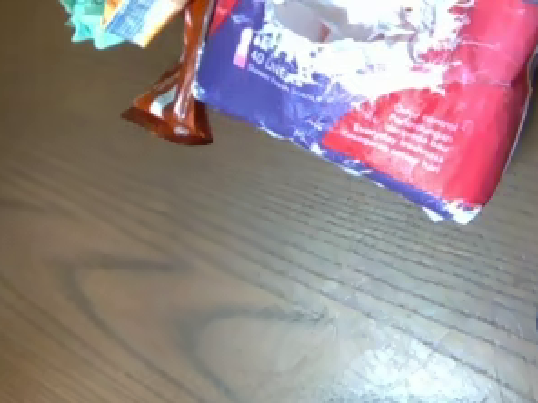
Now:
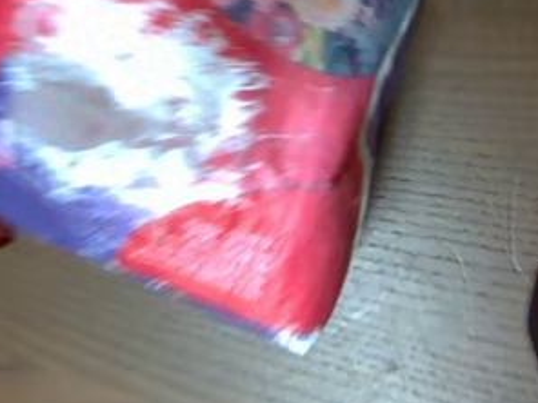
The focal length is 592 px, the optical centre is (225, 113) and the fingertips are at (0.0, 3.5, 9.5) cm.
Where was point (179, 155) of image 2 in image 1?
[404, 47]
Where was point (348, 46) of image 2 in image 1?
out of view
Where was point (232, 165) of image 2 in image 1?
[439, 60]
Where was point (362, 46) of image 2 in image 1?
out of view
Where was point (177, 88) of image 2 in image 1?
[408, 0]
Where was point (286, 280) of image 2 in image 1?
[462, 159]
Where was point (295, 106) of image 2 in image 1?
[493, 21]
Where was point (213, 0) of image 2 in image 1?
out of view
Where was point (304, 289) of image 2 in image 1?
[475, 169]
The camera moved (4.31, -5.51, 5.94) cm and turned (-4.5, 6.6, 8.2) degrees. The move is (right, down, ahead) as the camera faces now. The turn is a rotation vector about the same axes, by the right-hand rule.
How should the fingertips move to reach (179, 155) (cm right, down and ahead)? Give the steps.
In image 1: (404, 47)
Lens distortion: small
With the camera's turn undone = (404, 47) rotated by (4.5, -6.6, -8.2) degrees = (320, -18)
Disparity in y = -18 - 155 = -173 px
Pixels from centre = -18 - 113 = -131 px
Depth = (focal length * move down - pixels from centre * move ahead) / disparity = (592 * (-5.51) - (-131) * 5.94) / (-173) = (-3261.92 - (-778.14)) / (-173) = -2483.78 / (-173) = 14.4 cm
Right of the camera = (x - centre x) * depth / focal length = (179 - 225) * 14.4 / 592 = -1.1 cm
Down from the camera = (y - centre y) * depth / focal length = (155 - 113) * 14.4 / 592 = 1.0 cm
Offset = (right, down, depth) - fingertips = (-1.1, 1.0, 14.4) - (0.0, 3.5, 9.5) = (-1.1, -2.5, 4.9) cm
Would the fingertips close on that exact spot? no
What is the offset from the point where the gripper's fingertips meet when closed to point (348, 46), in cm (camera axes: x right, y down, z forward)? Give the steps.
In image 1: out of view, so can't triangulate
Estimated depth: about 13.6 cm
Right of the camera = (x - centre x) * depth / focal length = (348 - 225) * 13.6 / 592 = 2.8 cm
Down from the camera = (y - centre y) * depth / focal length = (46 - 113) * 13.6 / 592 = -1.5 cm
Offset = (right, down, depth) - fingertips = (2.8, -1.5, 13.6) - (0.0, 3.5, 9.5) = (2.8, -5.0, 4.1) cm
Would the fingertips close on that exact spot? no
